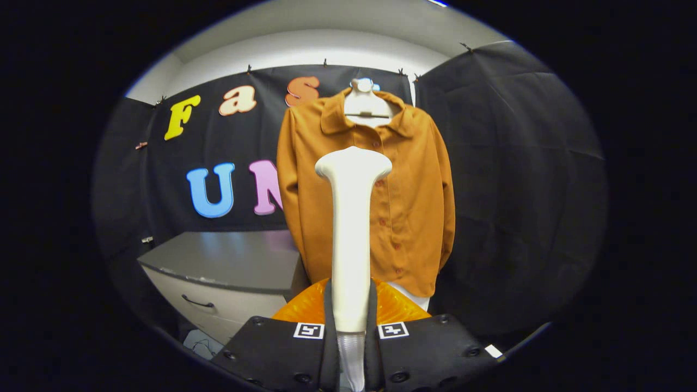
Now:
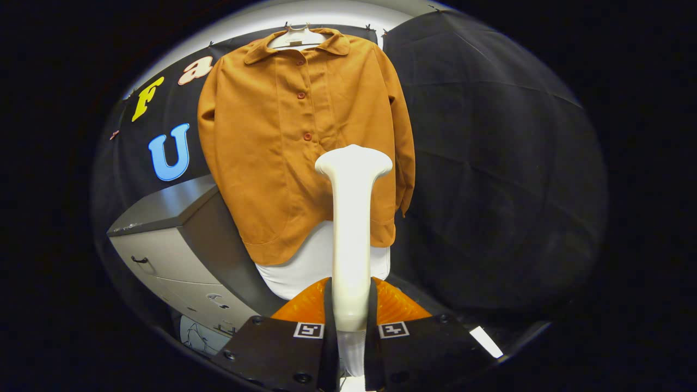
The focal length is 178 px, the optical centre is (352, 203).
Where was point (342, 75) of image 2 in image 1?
[409, 162]
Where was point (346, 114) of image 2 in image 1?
[412, 202]
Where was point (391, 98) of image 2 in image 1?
[443, 184]
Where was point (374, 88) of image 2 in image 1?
[433, 175]
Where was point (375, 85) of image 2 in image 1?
[433, 172]
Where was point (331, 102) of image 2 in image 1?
[402, 192]
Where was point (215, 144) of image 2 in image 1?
[301, 220]
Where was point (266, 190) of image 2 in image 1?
hidden
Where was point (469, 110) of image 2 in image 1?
[496, 175]
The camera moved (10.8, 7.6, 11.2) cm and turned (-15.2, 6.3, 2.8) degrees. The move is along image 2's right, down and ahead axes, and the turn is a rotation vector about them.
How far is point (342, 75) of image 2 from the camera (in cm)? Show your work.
In image 1: (409, 162)
Lens distortion: too large to triangulate
Estimated depth ≈ 26.1 cm
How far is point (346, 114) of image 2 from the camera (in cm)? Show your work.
In image 1: (412, 202)
Lens distortion: too large to triangulate
Estimated depth ≈ 30.1 cm
